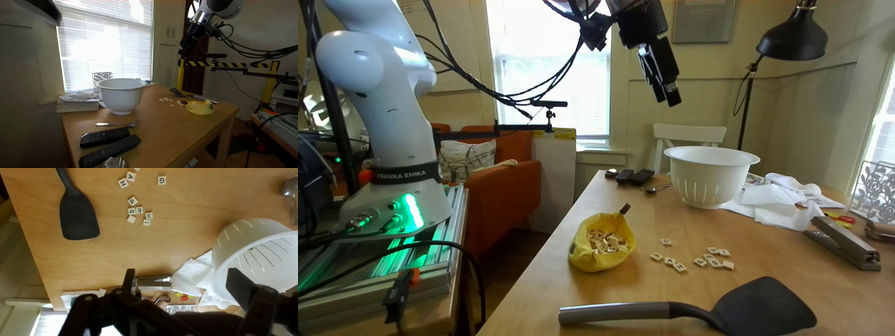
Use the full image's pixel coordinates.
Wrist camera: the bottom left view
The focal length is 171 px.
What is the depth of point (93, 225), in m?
0.432
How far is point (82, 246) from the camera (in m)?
0.525
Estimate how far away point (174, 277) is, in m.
0.644
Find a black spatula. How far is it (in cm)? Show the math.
Pixel: (79, 217)
Opposite edges: (59, 205), (89, 200)
Apparent span = sqrt((89 - 59)**2 + (205 - 200)**2) = 30 px
True span ~ 7.2 cm
Distance = focal length * true span / apparent span = 171 * 7.2 / 30 = 41.0 cm
